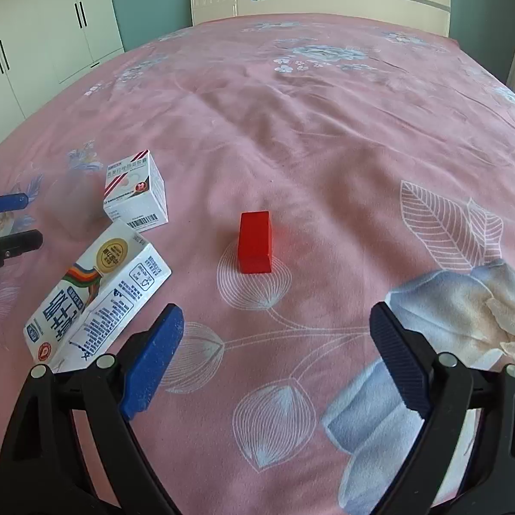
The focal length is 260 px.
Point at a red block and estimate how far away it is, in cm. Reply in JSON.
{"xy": [255, 242], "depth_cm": 16.9}
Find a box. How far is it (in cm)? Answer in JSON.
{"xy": [137, 190], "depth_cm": 17.9}
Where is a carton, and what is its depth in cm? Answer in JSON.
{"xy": [96, 297], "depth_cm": 12.8}
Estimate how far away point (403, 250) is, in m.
0.170
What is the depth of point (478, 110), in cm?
34.4
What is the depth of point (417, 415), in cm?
10.2
